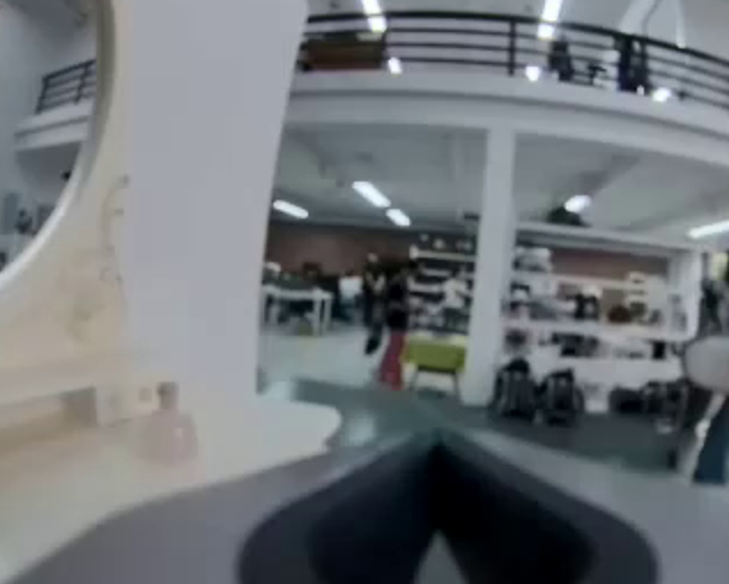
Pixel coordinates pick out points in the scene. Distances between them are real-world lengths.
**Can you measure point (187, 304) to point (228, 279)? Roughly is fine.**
Around 0.2 m

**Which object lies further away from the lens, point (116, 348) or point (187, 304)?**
Point (187, 304)

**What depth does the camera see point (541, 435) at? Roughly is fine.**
Around 2.1 m

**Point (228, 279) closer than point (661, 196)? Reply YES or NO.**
YES

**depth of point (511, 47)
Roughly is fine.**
Around 2.5 m

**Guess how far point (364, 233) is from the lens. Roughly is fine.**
Around 6.3 m

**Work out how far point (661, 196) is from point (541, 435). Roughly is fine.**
Around 3.5 m

